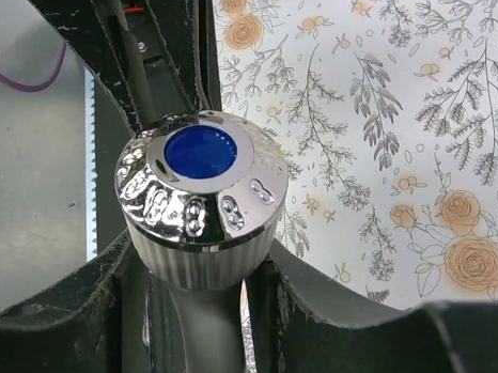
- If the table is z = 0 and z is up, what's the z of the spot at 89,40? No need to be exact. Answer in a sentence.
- Its height is 261 millimeters.
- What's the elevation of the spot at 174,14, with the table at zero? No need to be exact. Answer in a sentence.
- It's 256 millimeters up.
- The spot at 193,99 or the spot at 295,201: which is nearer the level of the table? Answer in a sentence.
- The spot at 295,201 is lower.
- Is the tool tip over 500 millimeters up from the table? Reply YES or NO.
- NO
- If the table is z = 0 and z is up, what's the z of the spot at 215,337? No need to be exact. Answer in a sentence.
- Its height is 236 millimeters.
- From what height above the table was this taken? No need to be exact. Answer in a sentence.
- It's 354 millimeters up.
